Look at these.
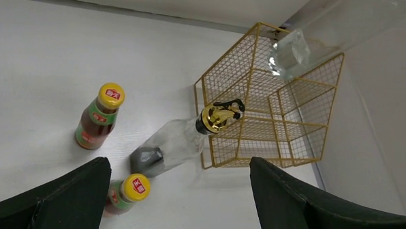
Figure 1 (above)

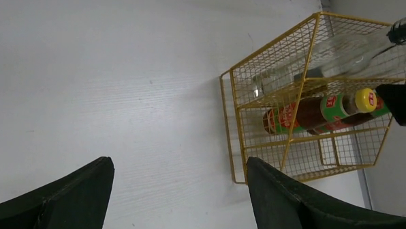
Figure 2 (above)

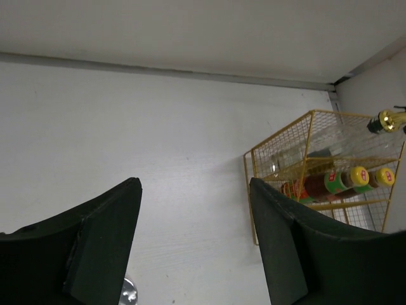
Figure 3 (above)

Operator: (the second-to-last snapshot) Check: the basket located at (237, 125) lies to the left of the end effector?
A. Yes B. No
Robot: B. No
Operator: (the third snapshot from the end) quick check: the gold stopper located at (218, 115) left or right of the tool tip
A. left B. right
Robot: B. right
